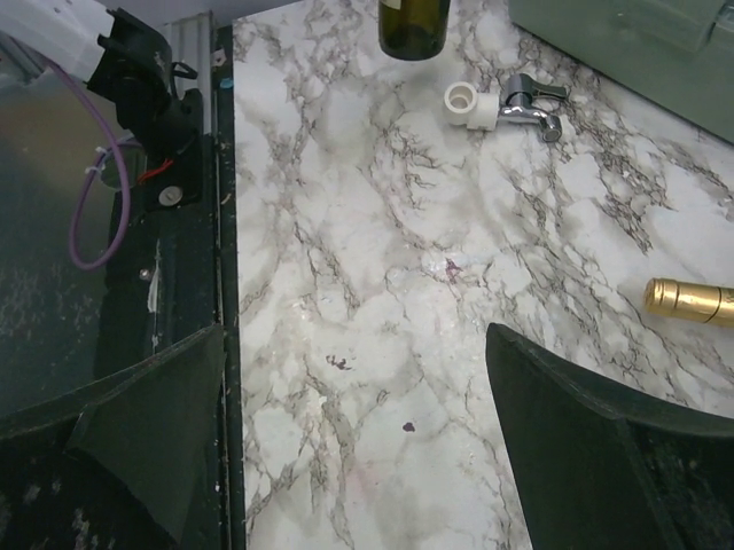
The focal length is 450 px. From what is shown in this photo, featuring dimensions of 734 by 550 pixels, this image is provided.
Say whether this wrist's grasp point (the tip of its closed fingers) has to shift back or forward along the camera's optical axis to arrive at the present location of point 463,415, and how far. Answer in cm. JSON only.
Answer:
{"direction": "forward", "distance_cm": 20.7}

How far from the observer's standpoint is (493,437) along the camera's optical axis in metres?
0.345

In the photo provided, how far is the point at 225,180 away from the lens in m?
0.532

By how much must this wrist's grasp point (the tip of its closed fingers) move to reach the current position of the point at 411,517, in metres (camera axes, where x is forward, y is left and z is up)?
(0.180, -0.036, -0.157)

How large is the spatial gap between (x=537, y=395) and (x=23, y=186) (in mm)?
708

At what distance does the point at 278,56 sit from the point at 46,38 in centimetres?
29.4

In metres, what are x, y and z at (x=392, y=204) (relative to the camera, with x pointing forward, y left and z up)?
(0.467, -0.023, 0.077)

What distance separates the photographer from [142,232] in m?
0.507

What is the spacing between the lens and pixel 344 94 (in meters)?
0.563

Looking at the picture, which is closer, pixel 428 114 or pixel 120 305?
pixel 120 305

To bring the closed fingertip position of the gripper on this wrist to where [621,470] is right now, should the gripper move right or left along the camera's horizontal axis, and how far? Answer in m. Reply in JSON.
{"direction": "right", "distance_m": 0.044}

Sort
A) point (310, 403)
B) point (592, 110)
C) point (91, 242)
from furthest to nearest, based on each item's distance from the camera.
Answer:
point (91, 242)
point (592, 110)
point (310, 403)

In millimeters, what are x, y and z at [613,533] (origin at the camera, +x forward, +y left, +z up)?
(73, -40, -42)

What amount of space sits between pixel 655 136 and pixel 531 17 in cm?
21.0

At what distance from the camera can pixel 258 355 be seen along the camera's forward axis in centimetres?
41.2

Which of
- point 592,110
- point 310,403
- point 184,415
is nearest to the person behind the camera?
point 184,415

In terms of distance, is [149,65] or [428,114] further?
[428,114]

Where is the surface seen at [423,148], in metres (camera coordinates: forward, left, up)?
(0.498, -0.059, 0.144)

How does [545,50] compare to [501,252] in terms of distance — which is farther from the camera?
[545,50]

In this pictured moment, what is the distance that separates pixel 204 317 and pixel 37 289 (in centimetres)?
21.6

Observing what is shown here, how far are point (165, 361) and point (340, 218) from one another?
0.370 metres

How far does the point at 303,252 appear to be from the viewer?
0.459 m

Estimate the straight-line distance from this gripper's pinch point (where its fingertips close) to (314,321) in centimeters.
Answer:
27.4

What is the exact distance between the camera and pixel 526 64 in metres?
0.532

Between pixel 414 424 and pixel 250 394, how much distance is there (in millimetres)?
146

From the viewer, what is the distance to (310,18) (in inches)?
25.89

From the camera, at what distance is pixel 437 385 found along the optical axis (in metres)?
0.371
